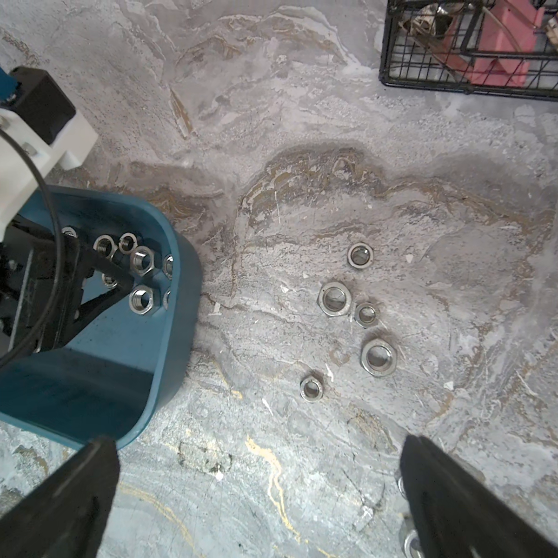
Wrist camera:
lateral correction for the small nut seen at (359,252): 3 inches right
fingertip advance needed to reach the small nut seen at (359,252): 6 inches
